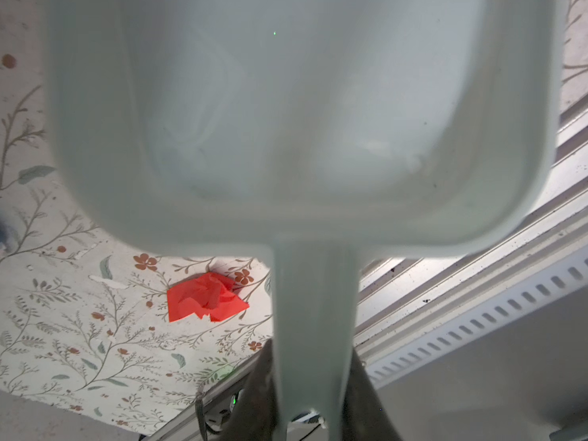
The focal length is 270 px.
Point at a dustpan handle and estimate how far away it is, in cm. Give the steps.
Pixel: (318, 349)
Opposite edges: (273, 340), (351, 343)
Size in the image = sqrt((351 - 273)^2 + (343 - 340)^2) = 78 px
True size: about 2.1 cm
Depth = focal length * true size / size in the image = 270 * 2.1 / 78 = 7.3 cm
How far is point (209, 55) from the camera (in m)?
0.10
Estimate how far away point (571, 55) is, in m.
0.12
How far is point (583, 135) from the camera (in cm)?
14.4
